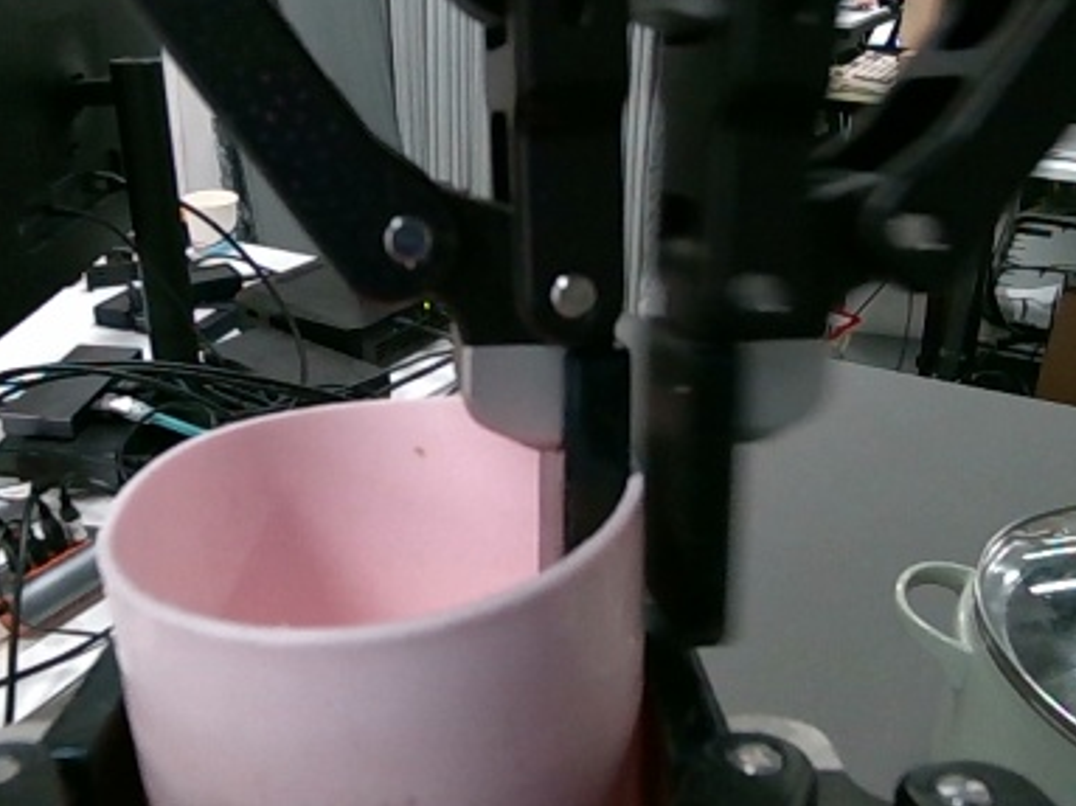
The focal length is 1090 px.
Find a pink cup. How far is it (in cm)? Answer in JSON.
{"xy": [386, 714], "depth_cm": 10.5}
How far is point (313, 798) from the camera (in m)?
0.11
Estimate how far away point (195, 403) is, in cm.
89.1
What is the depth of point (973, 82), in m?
0.12
